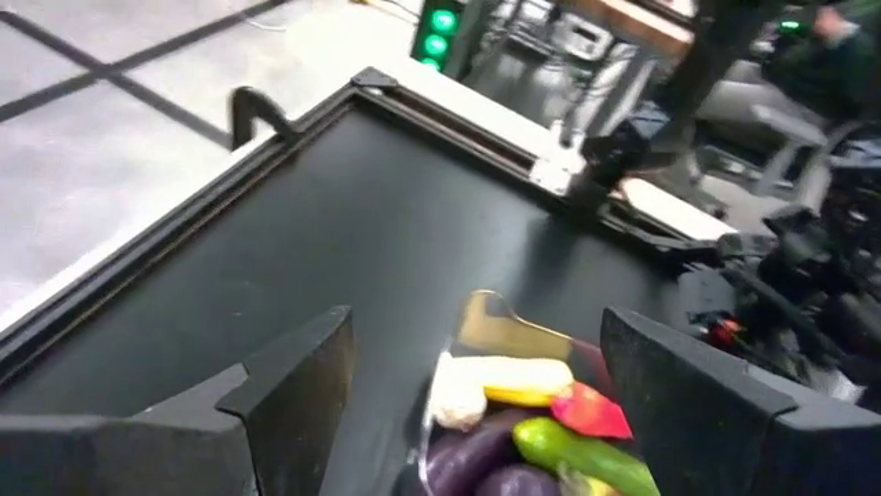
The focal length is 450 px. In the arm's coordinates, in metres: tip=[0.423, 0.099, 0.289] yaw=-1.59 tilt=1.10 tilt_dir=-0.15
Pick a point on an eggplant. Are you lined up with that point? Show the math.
Eggplant: at (515, 476)
Spot straight below the gripper: below the image
Gap right in the image ≈ 0.106 m
Gap up in the image ≈ 0.036 m
Image right, in the arm's axes = (cos(yaw), sin(yaw)) = (cos(-1.59), sin(-1.59)) = (-0.019, -1.000)
Image up, in the arm's axes = (-sin(yaw), cos(yaw)) = (1.000, -0.019)
Move = gap right * image right + gap up * image up = 0.106 * (-0.019, -1.000) + 0.036 * (1.000, -0.019) = (0.034, -0.107) m
Target = tip + move = (0.423, 0.099) + (0.034, -0.107) = (0.457, -0.008) m
Length of the move = sqrt(0.034^2 + (-0.107)^2) = 0.112 m
Lined up (within 0.02 m)? 0.112 >= 0.02, so no
